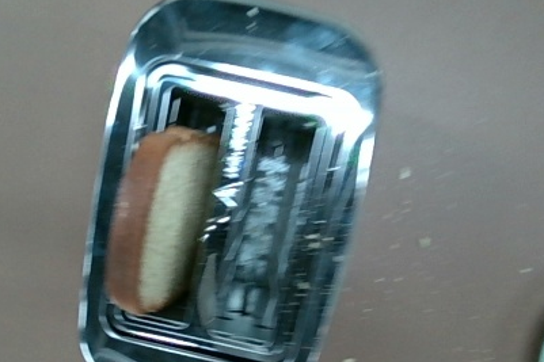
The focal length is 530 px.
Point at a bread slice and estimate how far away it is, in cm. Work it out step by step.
Location: (160, 206)
Opposite edges: (135, 312), (179, 127)
Size in the image = √((179 − 135)² + (312 − 127)²) = 190 px
Real size ≈ 10.4 cm
Distance from the camera = focal length × real size ÷ size in the image = 530 × 10.4 ÷ 190 = 29.0 cm
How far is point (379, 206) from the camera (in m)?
0.480
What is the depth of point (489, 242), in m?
0.481
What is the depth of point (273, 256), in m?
0.313
